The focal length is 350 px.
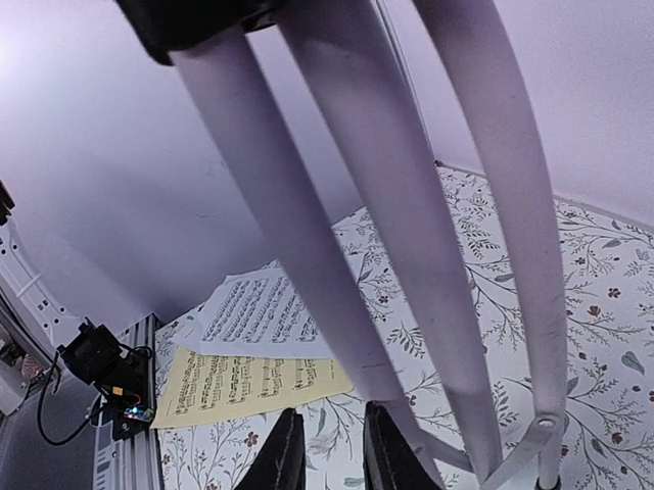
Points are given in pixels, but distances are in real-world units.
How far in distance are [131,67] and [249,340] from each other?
52.5 cm

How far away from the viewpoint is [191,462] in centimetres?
33.8

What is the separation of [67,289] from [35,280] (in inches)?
11.49

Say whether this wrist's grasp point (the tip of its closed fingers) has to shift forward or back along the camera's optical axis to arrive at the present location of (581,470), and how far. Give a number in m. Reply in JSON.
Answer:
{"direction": "forward", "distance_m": 0.097}

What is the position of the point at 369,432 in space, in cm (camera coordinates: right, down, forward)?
(1.1, 4.9, 8.0)

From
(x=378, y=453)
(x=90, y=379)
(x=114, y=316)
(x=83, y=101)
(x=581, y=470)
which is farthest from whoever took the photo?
(x=114, y=316)

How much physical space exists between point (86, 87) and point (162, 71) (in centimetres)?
15.1

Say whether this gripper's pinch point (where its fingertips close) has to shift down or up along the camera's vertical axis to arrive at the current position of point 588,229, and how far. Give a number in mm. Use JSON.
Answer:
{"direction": "up", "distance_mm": 72}

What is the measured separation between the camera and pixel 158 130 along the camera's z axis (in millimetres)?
574

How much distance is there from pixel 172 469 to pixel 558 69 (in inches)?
29.97

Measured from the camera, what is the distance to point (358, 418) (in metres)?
0.331

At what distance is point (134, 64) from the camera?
20.10 inches

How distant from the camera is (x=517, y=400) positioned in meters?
0.274

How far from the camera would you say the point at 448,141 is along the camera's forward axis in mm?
728

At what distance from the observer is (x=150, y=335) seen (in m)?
0.614

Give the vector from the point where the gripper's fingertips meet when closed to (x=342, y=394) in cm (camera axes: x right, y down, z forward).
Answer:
(1.5, 11.7, 27.0)

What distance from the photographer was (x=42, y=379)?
0.596 metres

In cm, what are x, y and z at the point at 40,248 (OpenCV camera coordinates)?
(-58.7, 1.2, 54.2)

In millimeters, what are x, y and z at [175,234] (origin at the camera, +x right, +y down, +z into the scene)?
(-307, -17, 655)

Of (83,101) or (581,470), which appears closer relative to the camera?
(581,470)

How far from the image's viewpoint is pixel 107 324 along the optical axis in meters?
0.651

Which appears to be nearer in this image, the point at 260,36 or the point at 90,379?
the point at 90,379

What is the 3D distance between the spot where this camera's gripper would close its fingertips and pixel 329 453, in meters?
0.265

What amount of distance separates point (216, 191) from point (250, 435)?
1.531ft

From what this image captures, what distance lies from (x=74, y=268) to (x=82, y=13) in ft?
1.653

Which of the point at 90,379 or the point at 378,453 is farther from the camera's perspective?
the point at 90,379

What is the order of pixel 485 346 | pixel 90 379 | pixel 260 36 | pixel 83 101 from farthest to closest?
pixel 260 36
pixel 83 101
pixel 90 379
pixel 485 346
